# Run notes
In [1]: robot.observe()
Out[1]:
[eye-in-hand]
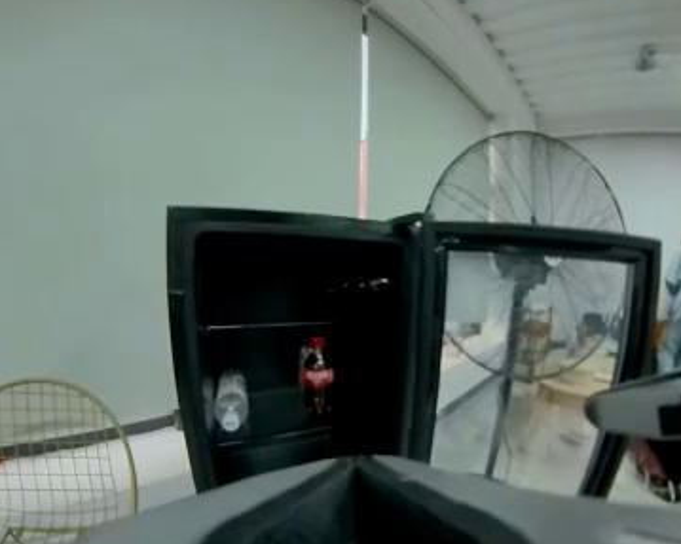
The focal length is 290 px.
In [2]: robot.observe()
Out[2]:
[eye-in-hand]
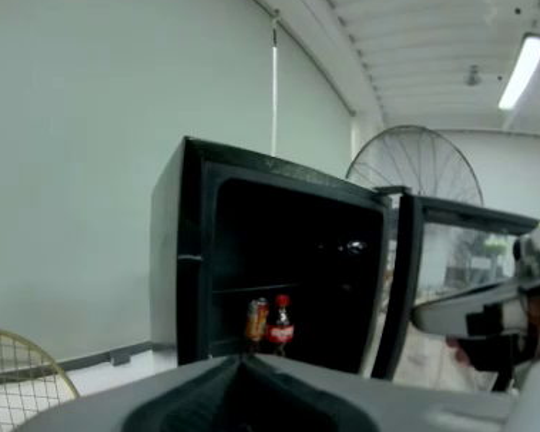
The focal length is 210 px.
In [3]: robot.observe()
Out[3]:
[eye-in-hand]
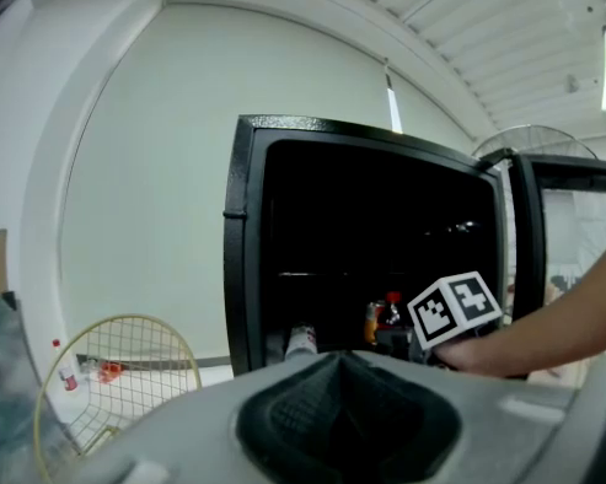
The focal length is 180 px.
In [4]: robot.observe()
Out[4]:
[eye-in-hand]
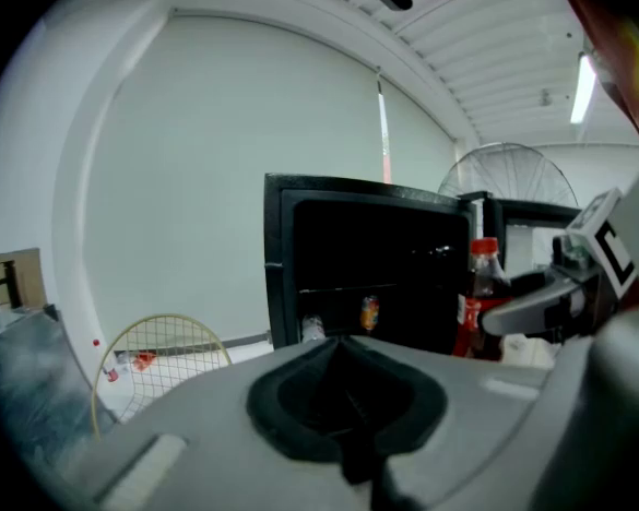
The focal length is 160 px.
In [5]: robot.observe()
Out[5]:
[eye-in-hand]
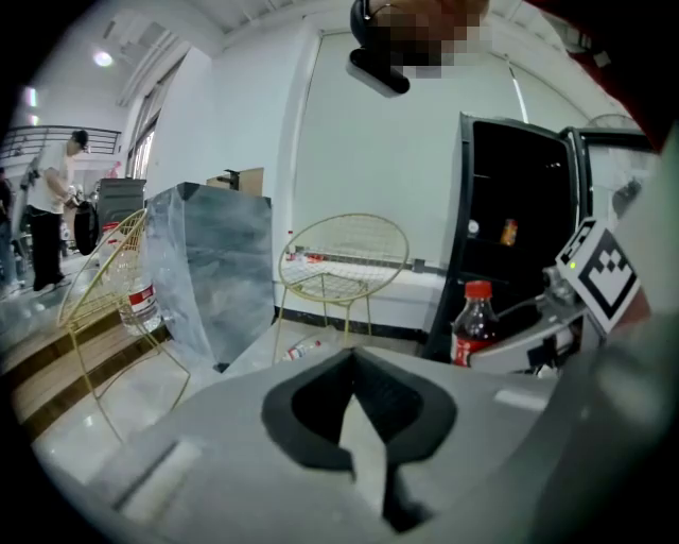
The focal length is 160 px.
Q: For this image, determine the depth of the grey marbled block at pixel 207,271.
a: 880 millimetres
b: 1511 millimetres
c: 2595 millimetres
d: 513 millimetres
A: d
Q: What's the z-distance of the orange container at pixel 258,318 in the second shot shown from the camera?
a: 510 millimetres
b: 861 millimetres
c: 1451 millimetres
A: a
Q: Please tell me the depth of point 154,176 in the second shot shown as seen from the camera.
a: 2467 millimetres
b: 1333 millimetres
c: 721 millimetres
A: c
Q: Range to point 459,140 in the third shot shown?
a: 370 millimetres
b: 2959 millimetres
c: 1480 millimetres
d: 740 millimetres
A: c
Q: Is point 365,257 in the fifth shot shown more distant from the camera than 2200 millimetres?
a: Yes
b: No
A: b
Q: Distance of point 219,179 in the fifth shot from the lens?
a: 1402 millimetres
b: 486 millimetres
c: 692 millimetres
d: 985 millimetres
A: c
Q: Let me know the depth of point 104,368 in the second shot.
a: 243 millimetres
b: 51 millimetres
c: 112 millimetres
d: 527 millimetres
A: d
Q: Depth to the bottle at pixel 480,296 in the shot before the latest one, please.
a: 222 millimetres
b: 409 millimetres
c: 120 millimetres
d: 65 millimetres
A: c
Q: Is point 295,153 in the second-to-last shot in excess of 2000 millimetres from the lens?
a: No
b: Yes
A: a
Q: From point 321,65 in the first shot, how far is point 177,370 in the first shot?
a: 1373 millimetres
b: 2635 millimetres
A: a
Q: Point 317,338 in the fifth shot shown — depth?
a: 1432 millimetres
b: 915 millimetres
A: b
